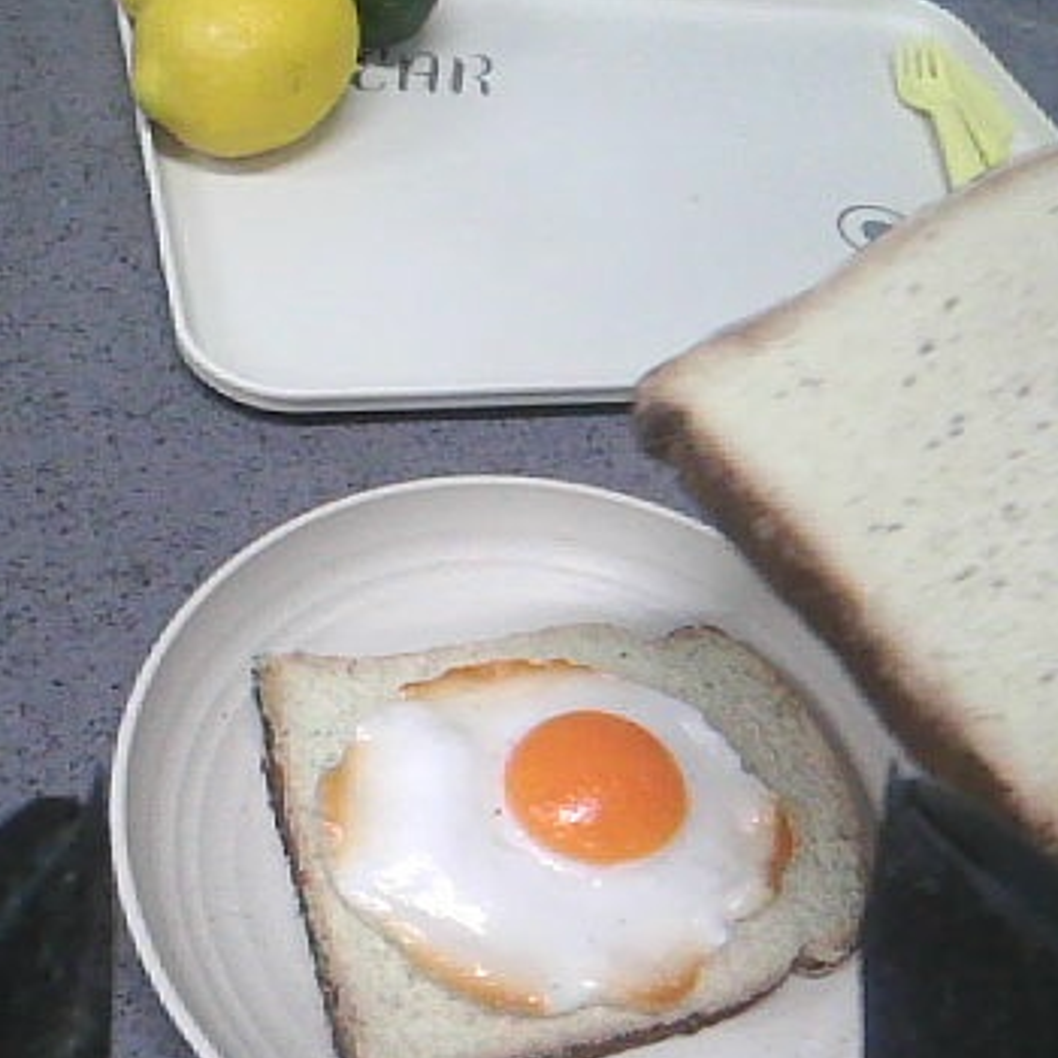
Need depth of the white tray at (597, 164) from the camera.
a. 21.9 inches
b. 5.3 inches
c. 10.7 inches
a
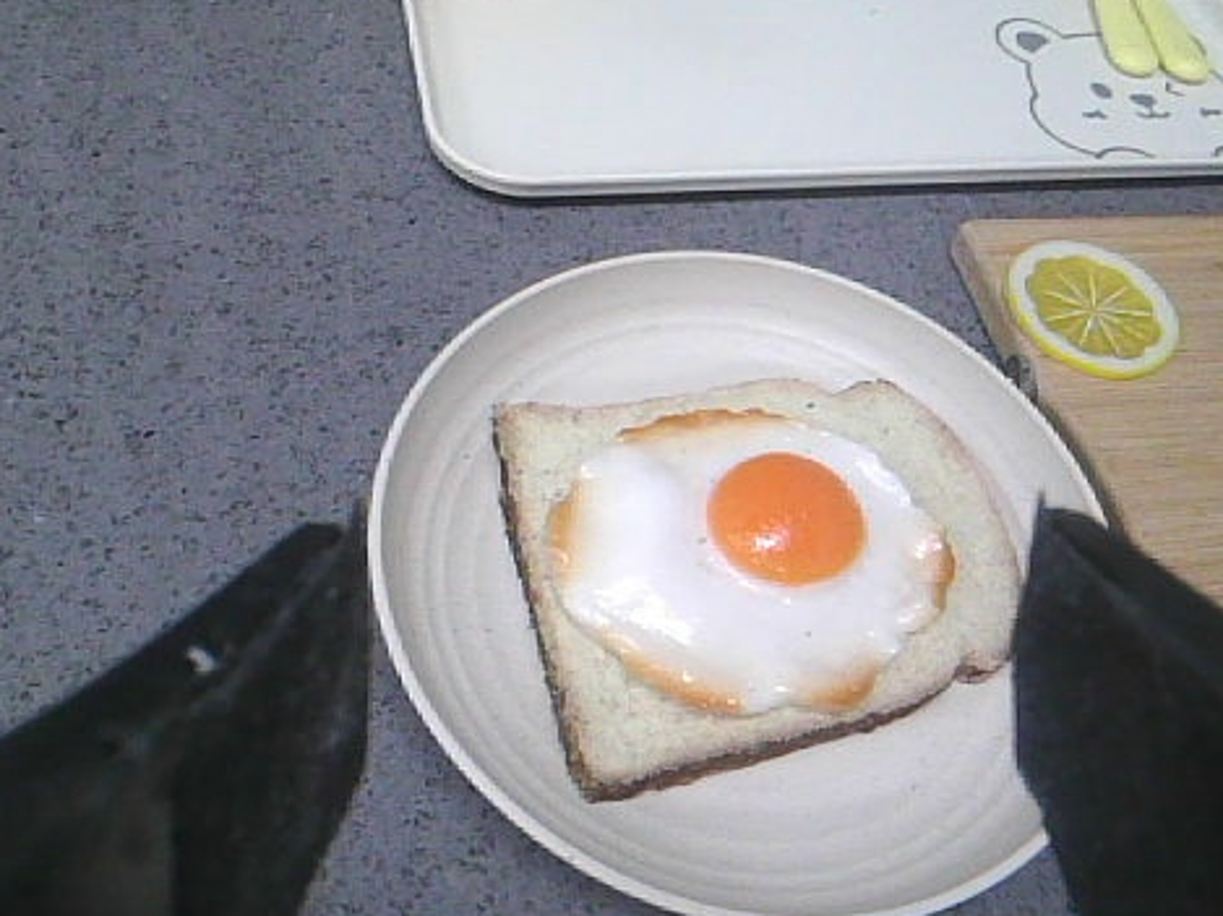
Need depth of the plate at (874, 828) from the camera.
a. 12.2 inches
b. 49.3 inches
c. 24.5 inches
a
